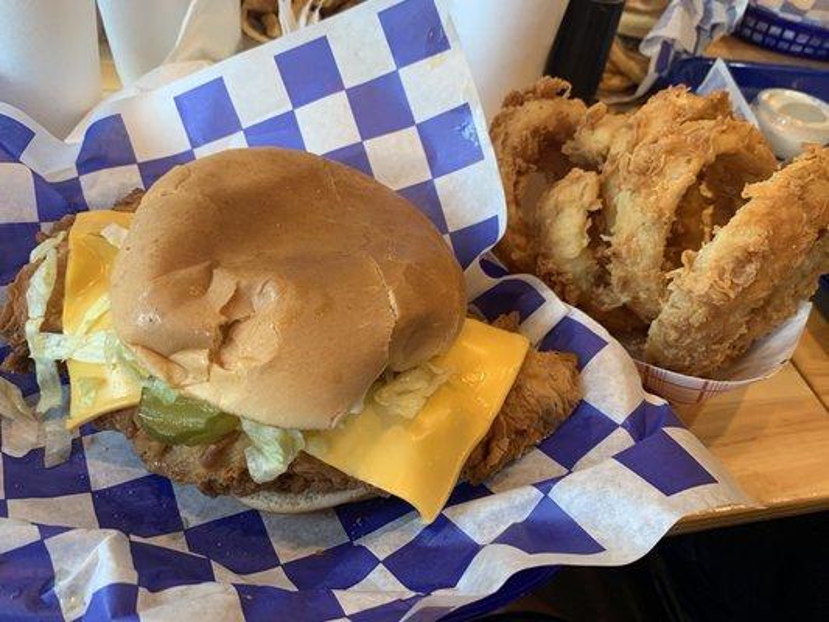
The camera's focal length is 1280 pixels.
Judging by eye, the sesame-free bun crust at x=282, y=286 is 396 mm from the camera.
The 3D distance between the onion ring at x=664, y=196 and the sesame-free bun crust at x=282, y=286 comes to 146 mm.
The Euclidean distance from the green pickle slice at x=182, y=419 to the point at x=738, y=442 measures 219 mm.
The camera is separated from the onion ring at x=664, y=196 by 454 mm.
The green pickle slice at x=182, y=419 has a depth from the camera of 410 mm.
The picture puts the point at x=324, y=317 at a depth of 396 mm.
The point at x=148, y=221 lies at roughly 408 mm from the camera.
